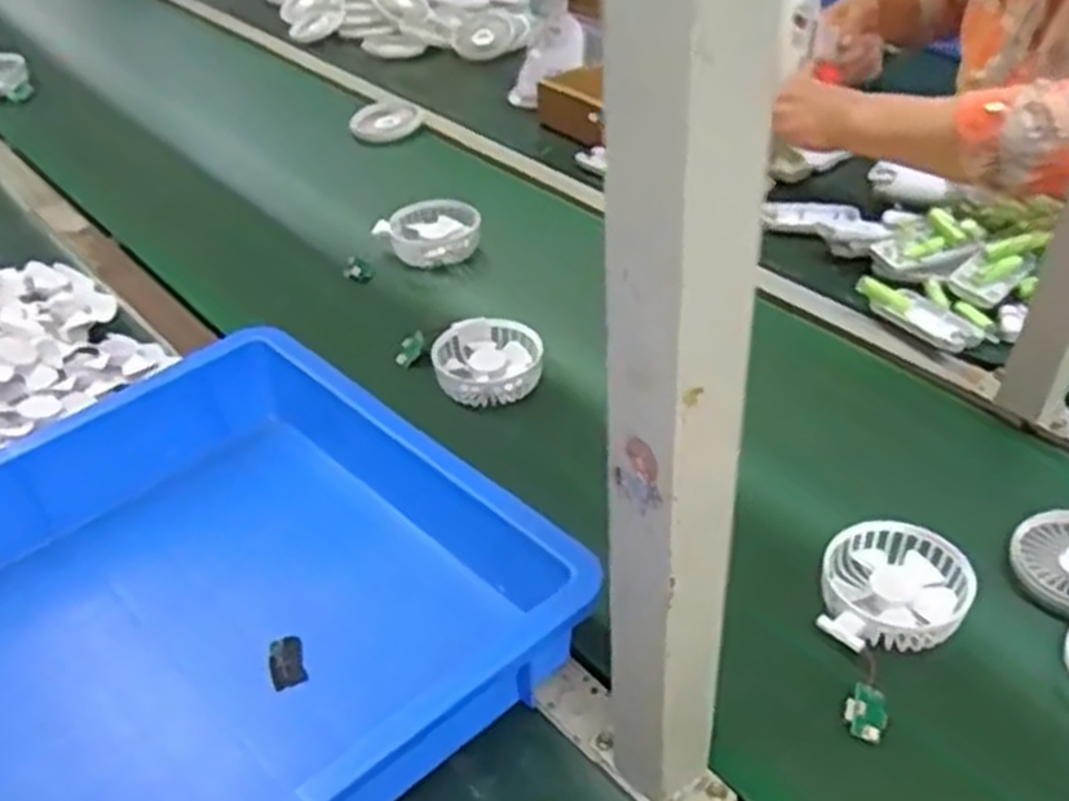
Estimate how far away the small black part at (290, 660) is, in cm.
62.4
